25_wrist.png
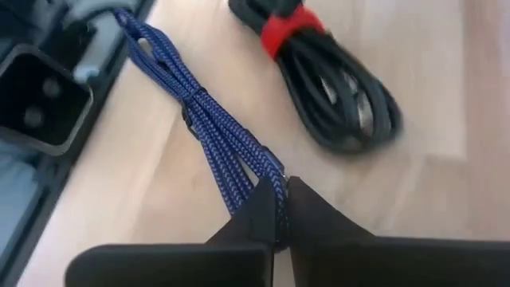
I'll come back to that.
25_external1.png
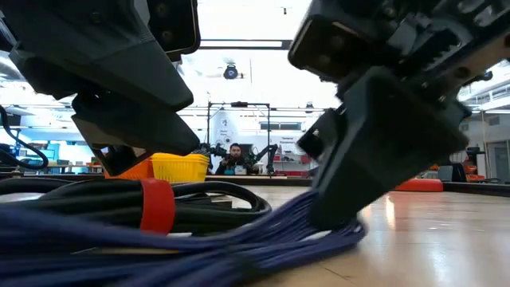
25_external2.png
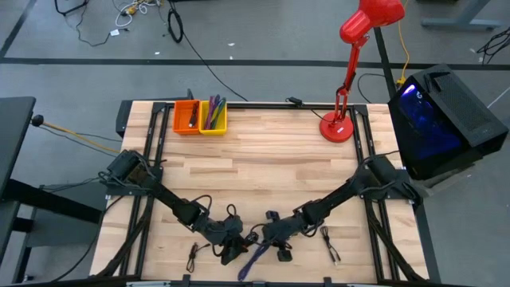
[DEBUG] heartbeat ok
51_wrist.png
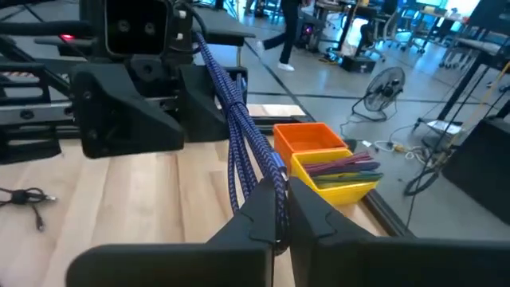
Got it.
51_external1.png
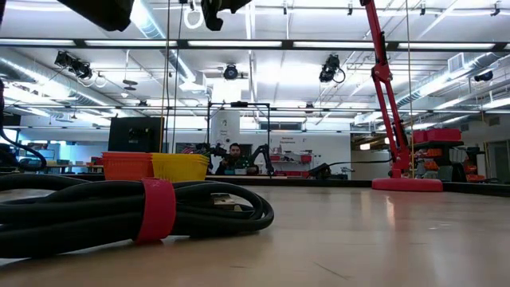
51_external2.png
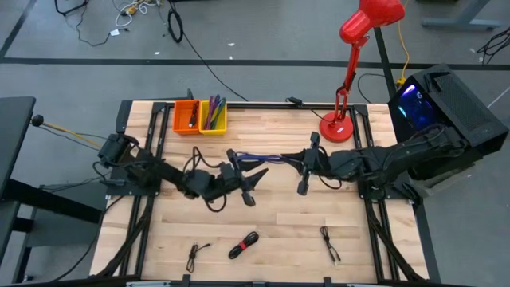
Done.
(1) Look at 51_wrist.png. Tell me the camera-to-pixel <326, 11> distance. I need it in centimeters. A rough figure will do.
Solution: Pixel <326, 11> sits about 459cm away.
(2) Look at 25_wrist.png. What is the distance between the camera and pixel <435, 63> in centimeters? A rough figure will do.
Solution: It's about 12cm away.
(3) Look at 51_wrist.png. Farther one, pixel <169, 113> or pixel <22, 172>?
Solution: Pixel <22, 172> sits farther back.
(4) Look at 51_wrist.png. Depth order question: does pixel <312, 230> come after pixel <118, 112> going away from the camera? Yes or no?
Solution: no
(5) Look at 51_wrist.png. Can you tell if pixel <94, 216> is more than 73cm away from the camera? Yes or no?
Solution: no
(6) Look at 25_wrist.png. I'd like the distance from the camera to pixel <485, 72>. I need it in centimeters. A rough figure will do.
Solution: It's 11cm away.
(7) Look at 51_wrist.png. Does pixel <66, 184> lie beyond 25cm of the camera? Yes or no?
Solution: yes
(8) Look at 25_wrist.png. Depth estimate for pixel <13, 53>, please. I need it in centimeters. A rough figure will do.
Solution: Depth: 12cm.
